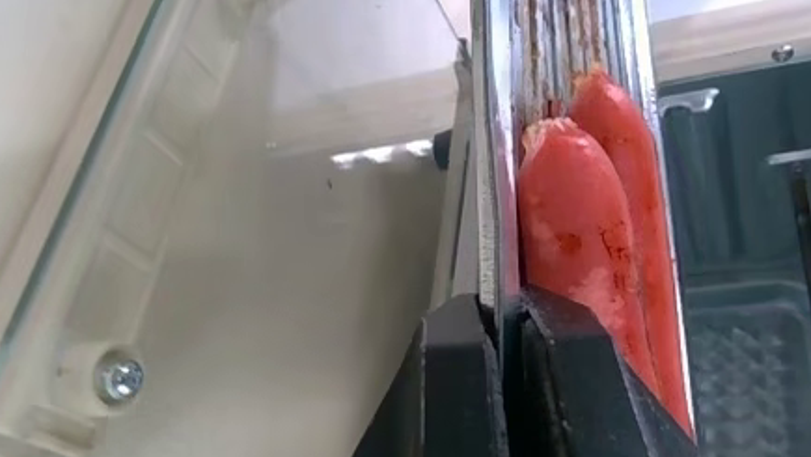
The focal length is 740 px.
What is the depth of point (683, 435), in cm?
6.7
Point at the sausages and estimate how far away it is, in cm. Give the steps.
Pixel: (584, 232)
Edges: (524, 269), (633, 252)
Size in the image = sqrt((633 - 524)**2 + (269 - 252)**2) = 110 px
Actual size ~ 1.6 cm
Distance = focal length * actual size / size in the image = 740 * 1.6 / 110 = 10.8 cm
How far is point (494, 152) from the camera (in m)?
0.10
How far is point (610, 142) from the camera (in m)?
0.12
